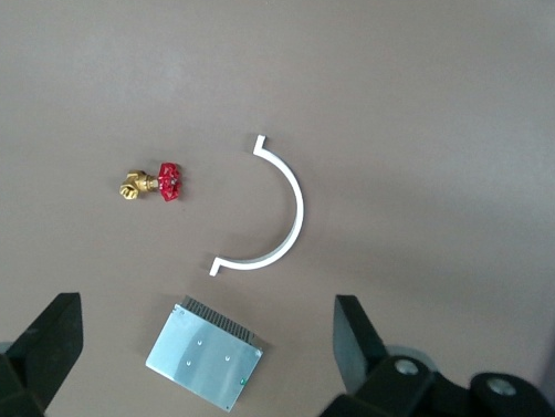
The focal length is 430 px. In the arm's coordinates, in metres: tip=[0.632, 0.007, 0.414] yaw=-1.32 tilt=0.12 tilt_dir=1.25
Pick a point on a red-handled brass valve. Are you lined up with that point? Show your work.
Red-handled brass valve: at (156, 184)
Going straight down, the gripper lands at: (259, 194)
Gap right in the image ≈ -0.136 m
Gap up in the image ≈ 0.017 m
Image right, in the arm's axes = (cos(yaw), sin(yaw)) = (cos(-1.32), sin(-1.32)) = (0.248, -0.969)
Image up, in the arm's axes = (-sin(yaw), cos(yaw)) = (0.969, 0.248)
Move = gap right · image right + gap up · image up = -0.136 · (0.248, -0.969) + 0.017 · (0.969, 0.248) = (-0.017, 0.136) m
Target = tip + move = (0.632, 0.007) + (-0.017, 0.136) = (0.615, 0.143) m
Length of the move = √((-0.017)² + 0.136²) = 0.137 m
Lined up (within 0.02 m)? 0.137 ≥ 0.02, so no
